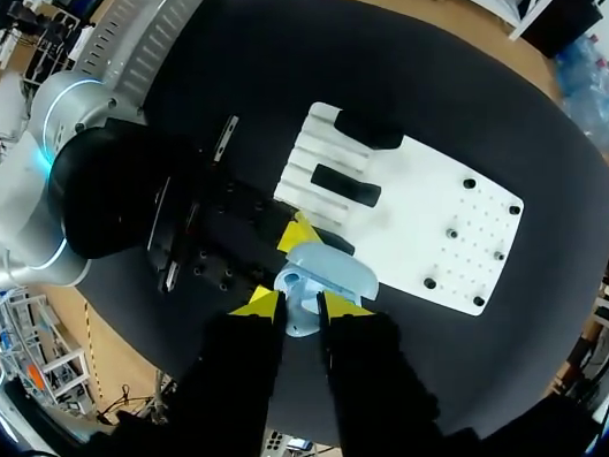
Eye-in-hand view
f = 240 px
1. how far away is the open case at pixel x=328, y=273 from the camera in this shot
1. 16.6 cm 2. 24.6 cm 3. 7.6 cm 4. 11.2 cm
4
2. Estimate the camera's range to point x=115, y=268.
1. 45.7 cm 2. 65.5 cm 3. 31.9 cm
3
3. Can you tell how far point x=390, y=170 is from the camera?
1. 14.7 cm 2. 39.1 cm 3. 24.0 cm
3
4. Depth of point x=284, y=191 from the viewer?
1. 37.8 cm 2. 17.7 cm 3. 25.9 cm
3
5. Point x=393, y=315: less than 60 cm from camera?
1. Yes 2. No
1
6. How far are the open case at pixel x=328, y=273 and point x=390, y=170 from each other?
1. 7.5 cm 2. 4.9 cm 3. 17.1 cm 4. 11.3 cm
3
